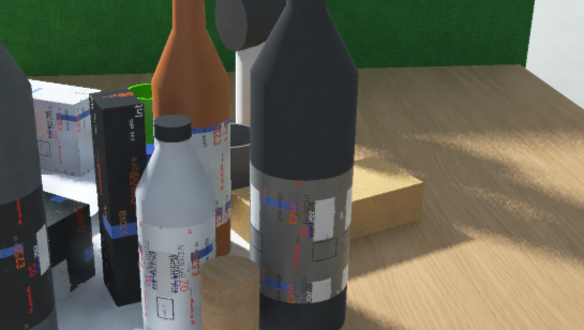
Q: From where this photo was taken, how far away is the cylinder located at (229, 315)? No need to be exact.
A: About 0.63 m
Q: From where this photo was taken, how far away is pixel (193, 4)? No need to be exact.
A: About 0.73 m
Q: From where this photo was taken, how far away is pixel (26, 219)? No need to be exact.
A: About 0.61 m
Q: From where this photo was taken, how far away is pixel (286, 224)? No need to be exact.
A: About 0.66 m
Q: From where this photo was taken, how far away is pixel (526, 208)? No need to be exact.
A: About 0.96 m
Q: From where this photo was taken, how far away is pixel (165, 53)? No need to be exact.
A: About 0.75 m
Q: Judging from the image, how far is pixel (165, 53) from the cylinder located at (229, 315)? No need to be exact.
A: About 0.26 m
